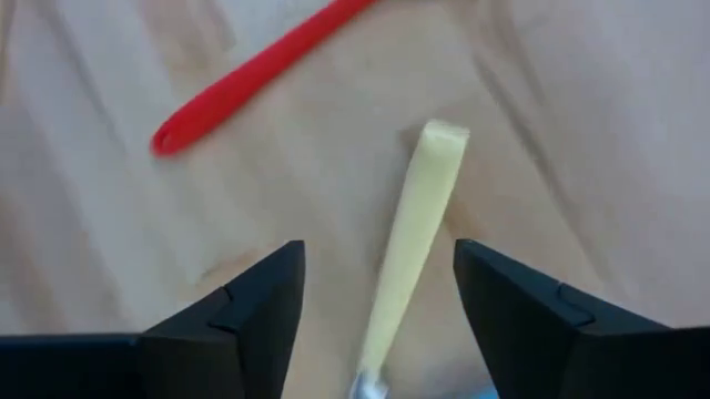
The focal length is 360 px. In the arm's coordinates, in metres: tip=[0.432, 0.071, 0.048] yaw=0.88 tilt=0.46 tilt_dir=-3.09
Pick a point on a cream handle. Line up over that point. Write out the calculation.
Cream handle: at (416, 222)
Spot straight below the gripper: (412, 241)
Gap right in the image: about 0.002 m
Gap up in the image: about 0.008 m
Image right, in the arm's axes = (cos(yaw), sin(yaw)) = (cos(0.88), sin(0.88)) = (0.637, 0.771)
Image up, in the arm's axes = (-sin(yaw), cos(yaw)) = (-0.771, 0.637)
Move = gap right * image right + gap up * image up = 0.002 * (0.637, 0.771) + 0.008 * (-0.771, 0.637) = (-0.005, 0.007) m
Goal = tip + move = (0.432, 0.071) + (-0.005, 0.007) = (0.427, 0.078) m
Distance to move = sqrt((-0.005)^2 + 0.007^2) = 0.009 m
Lined up before the move (within 0.02 m)? 0.009 < 0.02, so yes
